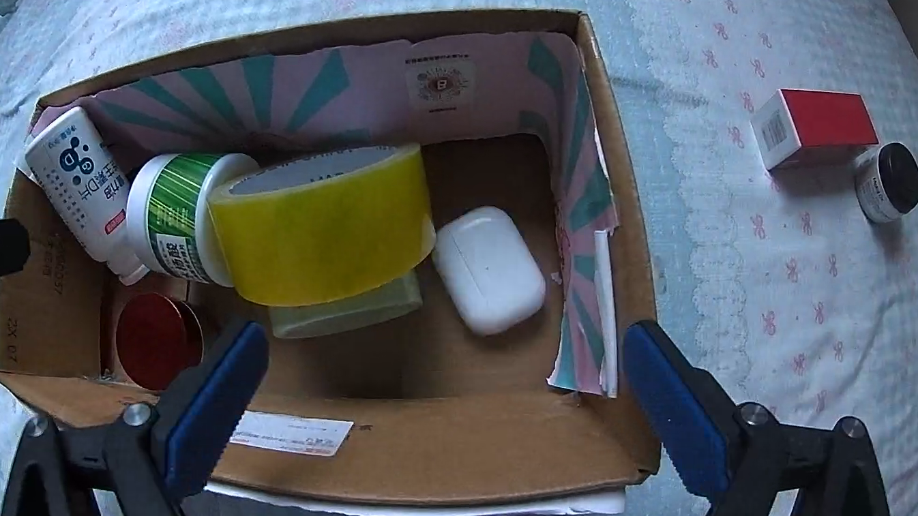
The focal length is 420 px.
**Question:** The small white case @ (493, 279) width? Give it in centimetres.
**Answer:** ~4.2 cm

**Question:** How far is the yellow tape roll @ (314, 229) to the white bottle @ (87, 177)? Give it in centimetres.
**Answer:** ~16.0 cm

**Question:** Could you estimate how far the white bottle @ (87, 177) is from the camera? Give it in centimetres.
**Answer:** ~17.1 cm

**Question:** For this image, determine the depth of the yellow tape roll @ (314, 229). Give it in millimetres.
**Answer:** ~136 mm

